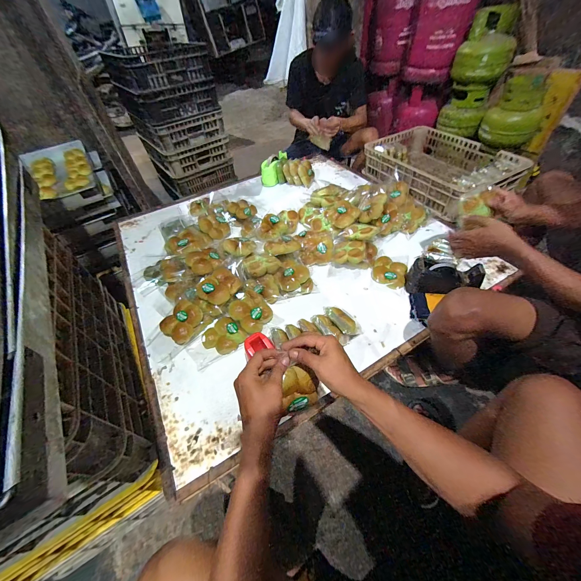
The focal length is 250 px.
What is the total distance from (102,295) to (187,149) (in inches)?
42.50

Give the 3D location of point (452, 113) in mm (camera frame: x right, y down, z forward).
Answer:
(908, -990, 1418)

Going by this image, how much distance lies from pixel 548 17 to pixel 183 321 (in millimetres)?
1993

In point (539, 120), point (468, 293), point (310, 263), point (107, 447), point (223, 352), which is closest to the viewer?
point (107, 447)

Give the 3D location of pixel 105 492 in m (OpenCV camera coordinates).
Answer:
(-0.379, 0.413, 0.517)

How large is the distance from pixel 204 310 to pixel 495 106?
1702 mm

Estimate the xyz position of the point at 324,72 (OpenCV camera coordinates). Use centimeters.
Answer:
(16.7, -108.0, 125.3)

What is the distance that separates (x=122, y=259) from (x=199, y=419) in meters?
0.764

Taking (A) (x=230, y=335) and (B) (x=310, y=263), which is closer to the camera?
(A) (x=230, y=335)

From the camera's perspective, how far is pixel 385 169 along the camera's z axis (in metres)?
1.239

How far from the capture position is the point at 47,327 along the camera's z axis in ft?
1.130

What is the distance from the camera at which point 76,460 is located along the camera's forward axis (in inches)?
16.77

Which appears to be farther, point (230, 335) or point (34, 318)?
point (230, 335)

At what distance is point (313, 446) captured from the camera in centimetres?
79.1

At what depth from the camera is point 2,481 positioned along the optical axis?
18.5 cm

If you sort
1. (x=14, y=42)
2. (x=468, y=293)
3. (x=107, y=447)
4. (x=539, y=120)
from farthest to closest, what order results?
1. (x=14, y=42)
2. (x=539, y=120)
3. (x=468, y=293)
4. (x=107, y=447)

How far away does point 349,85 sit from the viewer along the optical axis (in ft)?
4.226

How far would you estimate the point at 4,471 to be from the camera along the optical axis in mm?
188

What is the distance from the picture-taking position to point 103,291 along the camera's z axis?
0.778 meters

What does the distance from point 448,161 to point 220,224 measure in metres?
1.206

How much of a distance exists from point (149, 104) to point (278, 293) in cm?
121.8

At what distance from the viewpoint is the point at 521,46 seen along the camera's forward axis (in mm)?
1225

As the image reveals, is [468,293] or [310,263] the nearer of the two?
[468,293]
